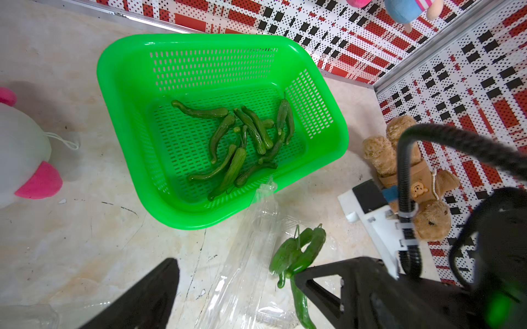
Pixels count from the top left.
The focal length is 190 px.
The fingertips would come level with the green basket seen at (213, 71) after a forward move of three hundred thirty-one millimetres.
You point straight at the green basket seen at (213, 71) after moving one hundred two millimetres left and seventy-four millimetres up.
